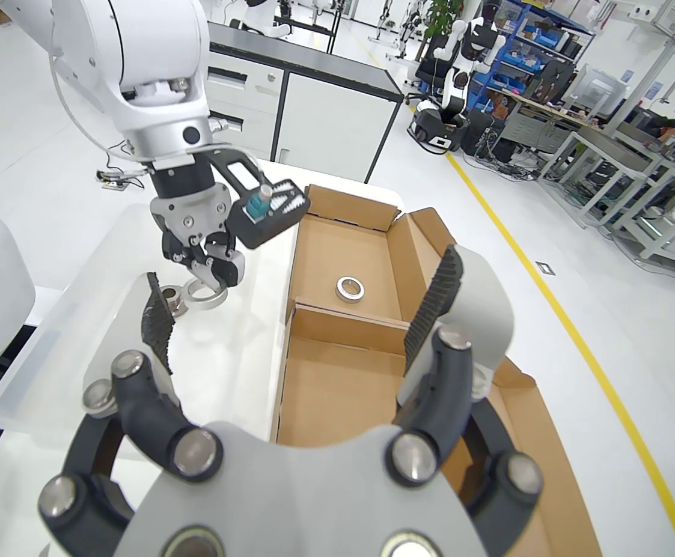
Question: How far apart, point to point, are the spot at pixel (498, 377) and the spot at pixel (437, 12) (meters)?
Answer: 5.52

Question: Tell which is farther away: the spot at pixel (516, 241) or the spot at pixel (89, 21).
Answer: spot at pixel (516, 241)

Question: From the camera, how far is the spot at pixel (437, 12) (meters)?
Answer: 4.01

Question: From where the camera stands, is the spot at pixel (496, 14) or the spot at pixel (527, 24) closer?
Answer: spot at pixel (496, 14)

Question: Range to the spot at pixel (498, 377) (meters)?
Answer: 0.54

